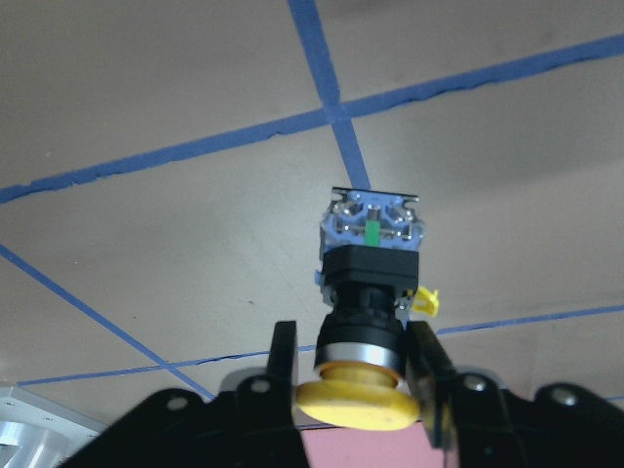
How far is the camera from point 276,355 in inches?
5.02

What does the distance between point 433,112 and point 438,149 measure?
2.1 centimetres

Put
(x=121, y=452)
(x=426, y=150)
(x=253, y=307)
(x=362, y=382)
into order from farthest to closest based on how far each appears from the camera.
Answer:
(x=253, y=307) → (x=426, y=150) → (x=362, y=382) → (x=121, y=452)

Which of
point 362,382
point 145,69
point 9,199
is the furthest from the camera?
point 9,199

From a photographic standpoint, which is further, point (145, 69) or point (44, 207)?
point (44, 207)

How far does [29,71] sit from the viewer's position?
0.182 metres

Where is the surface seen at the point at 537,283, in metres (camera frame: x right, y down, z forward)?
(0.138, 0.032, 0.289)

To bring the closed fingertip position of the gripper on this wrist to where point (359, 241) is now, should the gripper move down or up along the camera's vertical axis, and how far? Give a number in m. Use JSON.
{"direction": "up", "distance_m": 0.036}

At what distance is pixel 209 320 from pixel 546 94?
27.6 centimetres

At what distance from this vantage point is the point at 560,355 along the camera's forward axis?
373mm

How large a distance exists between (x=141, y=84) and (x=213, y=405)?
0.440 feet

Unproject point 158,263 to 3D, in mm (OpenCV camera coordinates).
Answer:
(-104, 20, 293)

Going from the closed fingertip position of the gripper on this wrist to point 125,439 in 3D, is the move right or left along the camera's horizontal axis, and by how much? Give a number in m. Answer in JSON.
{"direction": "left", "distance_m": 0.051}

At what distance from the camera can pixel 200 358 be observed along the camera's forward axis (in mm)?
417

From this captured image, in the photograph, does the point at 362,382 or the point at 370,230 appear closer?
the point at 362,382

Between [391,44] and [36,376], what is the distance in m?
0.508

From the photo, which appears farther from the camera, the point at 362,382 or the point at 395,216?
the point at 395,216

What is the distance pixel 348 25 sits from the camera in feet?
0.526

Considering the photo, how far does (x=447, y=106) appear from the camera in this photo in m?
0.186

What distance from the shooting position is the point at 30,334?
0.393m

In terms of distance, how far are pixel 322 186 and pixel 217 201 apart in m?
0.057

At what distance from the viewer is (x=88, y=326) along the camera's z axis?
0.373 m

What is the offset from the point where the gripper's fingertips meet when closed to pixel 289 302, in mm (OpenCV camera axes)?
(-34, 12, 167)

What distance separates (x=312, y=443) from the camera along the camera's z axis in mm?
609

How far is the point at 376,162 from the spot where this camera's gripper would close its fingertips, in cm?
9.1

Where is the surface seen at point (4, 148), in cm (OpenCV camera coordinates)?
(-15.0, -4.0, 21.6)

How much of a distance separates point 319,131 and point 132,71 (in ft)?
0.259
